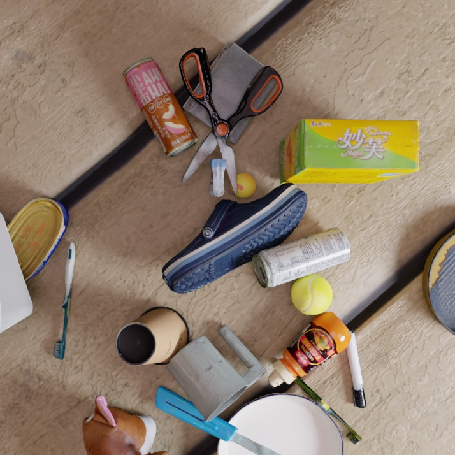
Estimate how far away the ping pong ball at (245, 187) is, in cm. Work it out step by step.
Edge pixels: (246, 172), (246, 198)
True size parallel to the image plane ≈ 4.1 cm
Apparent size = 198 − 172 = 26 px
Focal length ≈ 580 px
Distance = focal length × true size ÷ apparent size = 580 × 4.1 ÷ 26 = 91.5 cm
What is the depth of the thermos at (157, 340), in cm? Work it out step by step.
Edge pixels: (116, 337), (189, 337)
True size parallel to the image plane ≈ 11.1 cm
Apparent size = 189 − 116 = 73 px
Distance = focal length × true size ÷ apparent size = 580 × 11.1 ÷ 73 = 88.2 cm
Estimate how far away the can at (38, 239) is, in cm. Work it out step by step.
Edge pixels: (66, 209), (22, 274)
True size parallel to the image plane ≈ 12.2 cm
Apparent size = √((66 − 22)² + (274 − 209)²) = 78 px
Distance = focal length × true size ÷ apparent size = 580 × 12.2 ÷ 78 = 90.7 cm
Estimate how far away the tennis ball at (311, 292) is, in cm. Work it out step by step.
Edge pixels: (290, 294), (333, 294)
True size parallel to the image plane ≈ 6.8 cm
Apparent size = 333 − 290 = 43 px
Distance = focal length × true size ÷ apparent size = 580 × 6.8 ÷ 43 = 91.7 cm
